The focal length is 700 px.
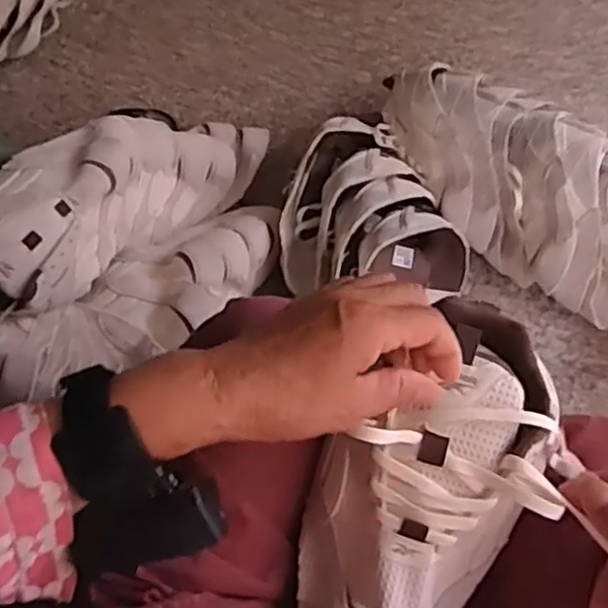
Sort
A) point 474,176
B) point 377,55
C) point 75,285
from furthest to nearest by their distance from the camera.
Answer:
1. point 377,55
2. point 474,176
3. point 75,285

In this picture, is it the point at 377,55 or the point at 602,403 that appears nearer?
the point at 602,403

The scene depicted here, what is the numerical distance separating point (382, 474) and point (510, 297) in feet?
1.845

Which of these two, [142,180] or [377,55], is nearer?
[142,180]

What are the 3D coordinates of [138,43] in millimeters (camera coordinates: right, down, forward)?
(-258, -404, 1064)

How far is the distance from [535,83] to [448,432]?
2.545 feet

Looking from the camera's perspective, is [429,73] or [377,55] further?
[377,55]

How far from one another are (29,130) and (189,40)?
27.9 centimetres

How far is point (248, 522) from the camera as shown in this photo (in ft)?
1.408

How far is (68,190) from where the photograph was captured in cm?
73.8

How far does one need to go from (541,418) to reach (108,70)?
884 mm

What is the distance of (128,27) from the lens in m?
1.074

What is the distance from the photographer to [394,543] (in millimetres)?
410

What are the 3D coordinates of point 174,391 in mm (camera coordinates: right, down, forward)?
(-59, 39, 317)

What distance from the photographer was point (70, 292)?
767 mm

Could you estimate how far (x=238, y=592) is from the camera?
0.423 m

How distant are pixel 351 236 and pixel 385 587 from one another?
524 millimetres

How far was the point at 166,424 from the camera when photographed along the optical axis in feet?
1.026

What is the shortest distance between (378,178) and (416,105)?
0.375 feet

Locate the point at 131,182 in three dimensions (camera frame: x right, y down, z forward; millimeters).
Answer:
(-206, -145, 822)

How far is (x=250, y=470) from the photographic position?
0.429 metres

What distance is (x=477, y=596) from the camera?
44.0cm

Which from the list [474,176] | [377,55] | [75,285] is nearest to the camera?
[75,285]
